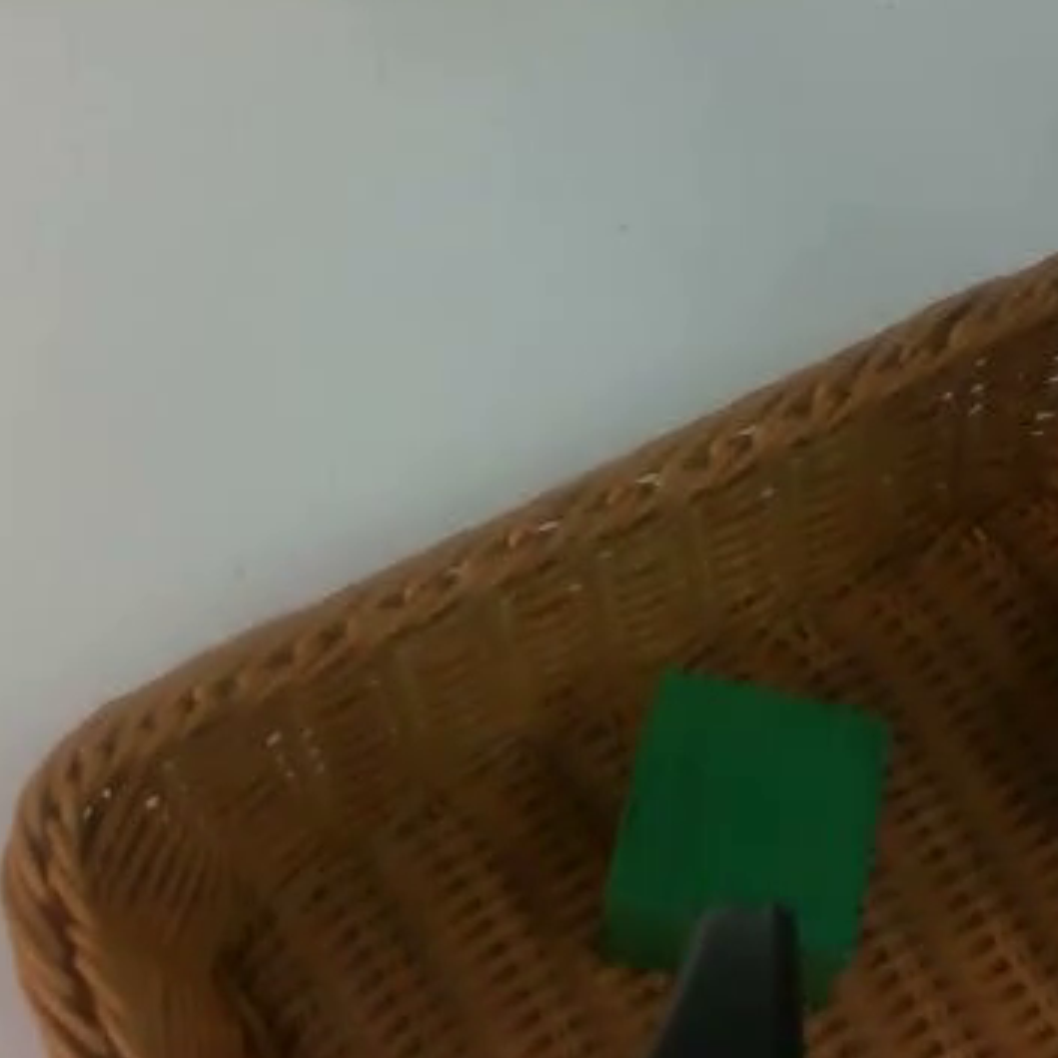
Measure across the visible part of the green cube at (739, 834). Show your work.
Real size ≈ 4.9 cm
Edge pixels: (627, 809), (872, 865)
Size in pixels = √((872 - 627)² + (865 - 809)²) = 251 px
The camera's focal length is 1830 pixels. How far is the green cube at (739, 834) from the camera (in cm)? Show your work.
Depth = focal length · real size / size in pixels = 1830 · 4.9 / 251 = 35.7 cm
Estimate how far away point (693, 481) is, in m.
0.387
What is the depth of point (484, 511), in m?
0.449
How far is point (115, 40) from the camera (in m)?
0.501
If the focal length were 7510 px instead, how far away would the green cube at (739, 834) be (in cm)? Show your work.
Depth = focal length · real size / size in pixels = 7510 · 4.9 / 251 = 146.6 cm
